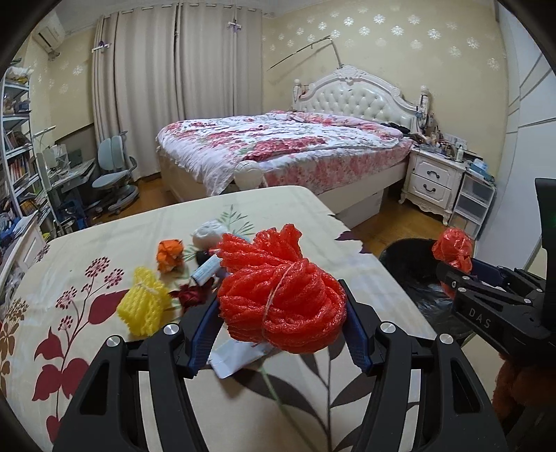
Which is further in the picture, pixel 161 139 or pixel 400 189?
pixel 400 189

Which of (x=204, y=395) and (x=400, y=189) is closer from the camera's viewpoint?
(x=204, y=395)

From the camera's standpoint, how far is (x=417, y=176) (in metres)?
1.538

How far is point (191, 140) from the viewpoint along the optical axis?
1117 millimetres

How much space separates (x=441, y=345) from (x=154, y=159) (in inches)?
120.52

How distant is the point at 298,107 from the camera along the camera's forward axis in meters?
2.688

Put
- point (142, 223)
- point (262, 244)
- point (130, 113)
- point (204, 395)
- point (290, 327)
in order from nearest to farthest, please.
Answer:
1. point (290, 327)
2. point (262, 244)
3. point (204, 395)
4. point (142, 223)
5. point (130, 113)

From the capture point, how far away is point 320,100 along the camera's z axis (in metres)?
2.359

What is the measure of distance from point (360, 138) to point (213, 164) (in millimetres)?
949

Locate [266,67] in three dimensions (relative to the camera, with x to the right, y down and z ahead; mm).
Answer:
(-204, -2700, 2700)

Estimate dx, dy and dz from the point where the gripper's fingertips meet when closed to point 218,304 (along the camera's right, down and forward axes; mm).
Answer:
(-29, -1, -36)

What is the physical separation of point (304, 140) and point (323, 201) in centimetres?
30.8

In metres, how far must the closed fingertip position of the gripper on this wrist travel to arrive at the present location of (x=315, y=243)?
0.199

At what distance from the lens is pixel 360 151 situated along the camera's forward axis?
41.73 inches

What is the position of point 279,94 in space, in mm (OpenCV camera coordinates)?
(0, -2229, 2910)

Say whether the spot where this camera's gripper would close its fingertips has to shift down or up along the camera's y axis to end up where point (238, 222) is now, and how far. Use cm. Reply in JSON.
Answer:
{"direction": "up", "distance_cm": 5.4}

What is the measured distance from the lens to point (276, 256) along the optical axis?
0.112 metres

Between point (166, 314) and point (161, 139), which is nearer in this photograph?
point (166, 314)

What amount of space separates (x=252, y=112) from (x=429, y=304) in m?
3.371

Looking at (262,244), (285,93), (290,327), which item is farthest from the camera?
(285,93)

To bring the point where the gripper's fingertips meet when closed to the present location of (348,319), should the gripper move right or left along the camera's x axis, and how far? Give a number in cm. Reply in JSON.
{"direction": "right", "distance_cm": 3.2}

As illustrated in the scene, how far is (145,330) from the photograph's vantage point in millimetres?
164

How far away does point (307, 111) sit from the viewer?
8.477 feet

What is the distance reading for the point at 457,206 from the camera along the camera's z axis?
1.361 meters

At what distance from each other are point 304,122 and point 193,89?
1.673m

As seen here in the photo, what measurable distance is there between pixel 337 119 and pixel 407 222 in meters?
1.084

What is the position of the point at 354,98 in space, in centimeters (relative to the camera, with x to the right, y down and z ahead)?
(86.6, -155.8, 199.7)
